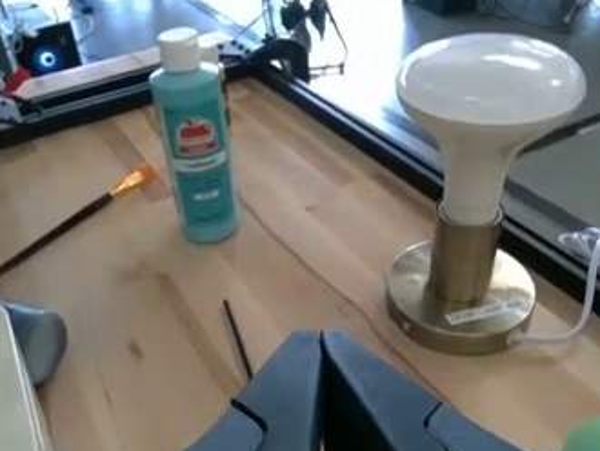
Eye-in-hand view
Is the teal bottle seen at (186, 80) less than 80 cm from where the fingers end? Yes.
